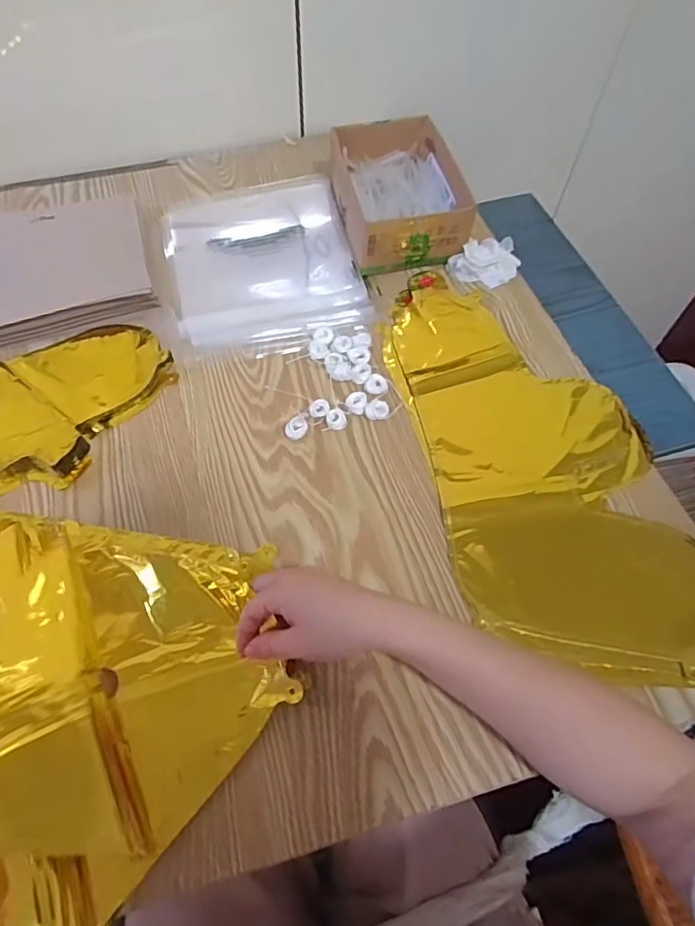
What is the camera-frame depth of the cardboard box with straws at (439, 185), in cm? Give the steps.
Edges: (403, 118), (403, 270)
Real size across the line of sight ≈ 17.5 cm
Apparent size = 270 − 118 = 152 px
Focal length ≈ 570 px
Depth = focal length × real size / apparent size = 570 × 17.5 / 152 = 65.6 cm
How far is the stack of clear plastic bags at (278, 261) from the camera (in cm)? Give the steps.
Edges: (173, 281), (349, 248)
Real size across the line of sight ≈ 20.4 cm
Apparent size = √((349 − 173)² + (281 − 248)²) = 179 px
Depth = focal length × real size / apparent size = 570 × 20.4 / 179 = 65.0 cm
